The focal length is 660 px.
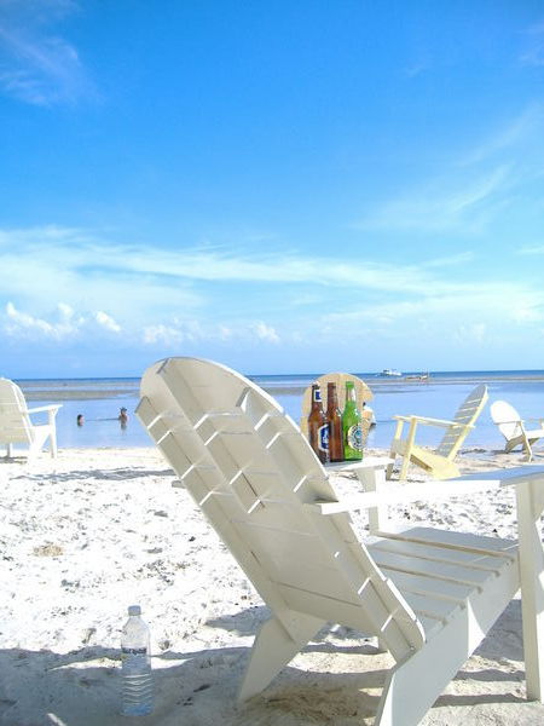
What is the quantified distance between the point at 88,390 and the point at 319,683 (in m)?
38.6

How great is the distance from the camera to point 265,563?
228 cm

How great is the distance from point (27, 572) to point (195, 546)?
1.05 meters

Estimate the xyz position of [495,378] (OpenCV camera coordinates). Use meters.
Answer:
(18.45, 1.25, 54.44)

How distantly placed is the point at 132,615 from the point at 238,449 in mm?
968

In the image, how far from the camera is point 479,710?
7.36 feet

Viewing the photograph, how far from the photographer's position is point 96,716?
2314 mm

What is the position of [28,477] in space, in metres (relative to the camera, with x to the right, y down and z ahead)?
(-2.59, 1.22, 7.00)

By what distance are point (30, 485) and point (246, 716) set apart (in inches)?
185

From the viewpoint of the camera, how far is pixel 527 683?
92.0 inches

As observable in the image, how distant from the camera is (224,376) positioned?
1763mm

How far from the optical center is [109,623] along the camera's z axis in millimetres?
3104

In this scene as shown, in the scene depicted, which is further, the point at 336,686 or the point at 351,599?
the point at 336,686

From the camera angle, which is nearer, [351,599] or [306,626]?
[351,599]

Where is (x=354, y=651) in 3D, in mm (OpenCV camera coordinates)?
(351, 1222, 2789)

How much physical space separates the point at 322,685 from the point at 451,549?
0.71m

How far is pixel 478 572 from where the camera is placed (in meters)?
2.31

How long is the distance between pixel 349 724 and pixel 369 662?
1.61 ft

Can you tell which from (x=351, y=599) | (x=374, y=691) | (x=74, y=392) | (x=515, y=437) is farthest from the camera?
(x=74, y=392)

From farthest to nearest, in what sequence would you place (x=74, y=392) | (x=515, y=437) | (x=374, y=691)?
(x=74, y=392), (x=515, y=437), (x=374, y=691)

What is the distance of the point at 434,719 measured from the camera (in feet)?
7.20

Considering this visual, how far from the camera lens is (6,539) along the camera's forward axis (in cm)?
445

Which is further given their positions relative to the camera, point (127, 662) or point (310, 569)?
point (127, 662)
